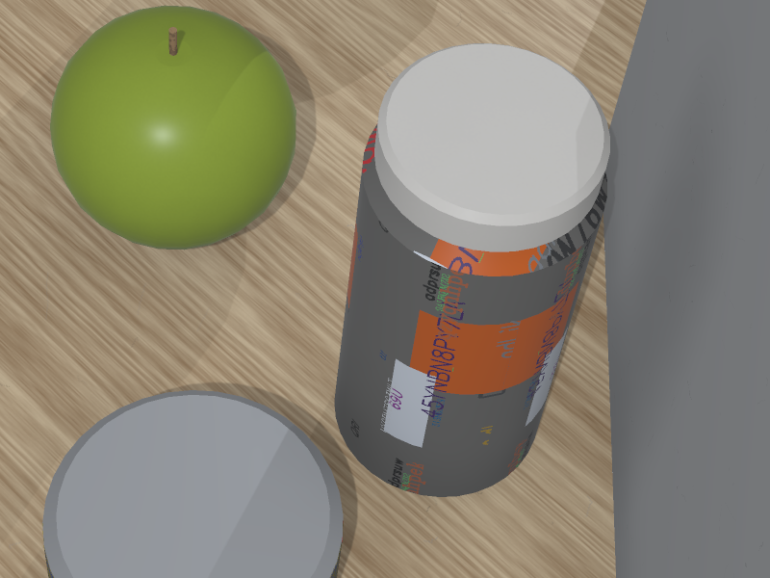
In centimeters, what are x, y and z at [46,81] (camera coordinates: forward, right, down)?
(64.9, -11.9, -7.3)

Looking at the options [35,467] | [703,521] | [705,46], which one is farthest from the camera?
[35,467]

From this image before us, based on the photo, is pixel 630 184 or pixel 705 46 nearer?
pixel 705 46

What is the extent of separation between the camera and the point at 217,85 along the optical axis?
563mm

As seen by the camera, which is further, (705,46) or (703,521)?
(705,46)

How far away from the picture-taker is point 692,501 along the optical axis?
463mm

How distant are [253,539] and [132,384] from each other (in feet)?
0.289

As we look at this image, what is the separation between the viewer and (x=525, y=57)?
481mm

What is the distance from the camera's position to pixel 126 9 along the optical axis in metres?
0.672

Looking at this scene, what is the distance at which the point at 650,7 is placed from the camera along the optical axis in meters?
0.579

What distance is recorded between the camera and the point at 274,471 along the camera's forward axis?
530 mm

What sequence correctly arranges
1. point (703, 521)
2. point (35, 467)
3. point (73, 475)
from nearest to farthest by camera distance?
point (703, 521)
point (73, 475)
point (35, 467)

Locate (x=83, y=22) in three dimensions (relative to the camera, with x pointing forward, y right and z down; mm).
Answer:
(666, -109, -96)

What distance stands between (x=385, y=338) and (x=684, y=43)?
0.119 m

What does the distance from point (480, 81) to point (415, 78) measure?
1.7 cm

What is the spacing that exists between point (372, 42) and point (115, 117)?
0.466 feet

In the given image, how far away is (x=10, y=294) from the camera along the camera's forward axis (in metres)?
0.598

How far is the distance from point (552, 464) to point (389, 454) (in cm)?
6.0

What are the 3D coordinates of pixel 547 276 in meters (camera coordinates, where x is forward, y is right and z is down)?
(0.472, 0.042, -0.003)

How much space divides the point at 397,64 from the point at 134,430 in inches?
7.77

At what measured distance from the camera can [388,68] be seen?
666 mm

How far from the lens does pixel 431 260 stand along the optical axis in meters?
0.466
